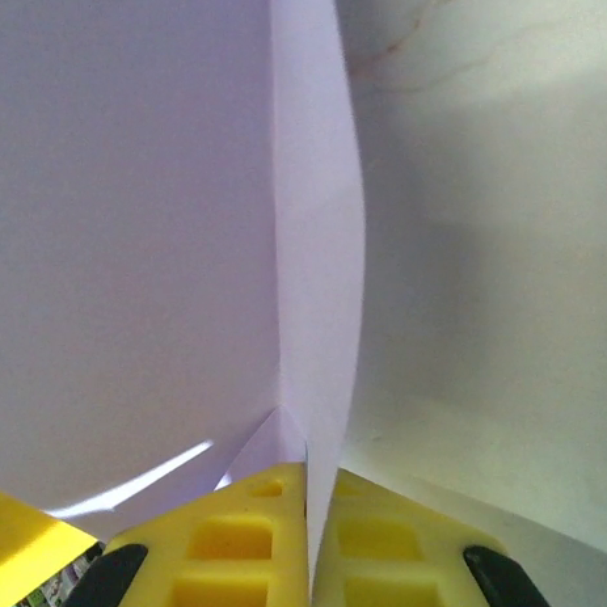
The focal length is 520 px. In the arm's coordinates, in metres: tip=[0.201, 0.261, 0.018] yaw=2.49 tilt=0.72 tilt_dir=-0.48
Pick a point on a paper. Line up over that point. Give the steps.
Paper: pixel (89, 222)
Going straight down, the gripper lands at: (337, 458)
Gap right in the image ≈ -0.031 m
Gap up in the image ≈ 0.048 m
Image right, in the arm's axes = (cos(yaw), sin(yaw)) = (cos(2.49), sin(2.49)) = (-0.795, 0.606)
Image up, in the arm's axes = (-sin(yaw), cos(yaw)) = (-0.606, -0.795)
Move = gap right * image right + gap up * image up = -0.031 * (-0.795, 0.606) + 0.048 * (-0.606, -0.795) = (-0.004, -0.057) m
New position = tip + move = (0.201, 0.261) + (-0.004, -0.057) = (0.197, 0.204) m
Distance to move = sqrt((-0.004)^2 + (-0.057)^2) = 0.057 m
Lined up already (within 0.02 m)? 0.057 >= 0.02, so no
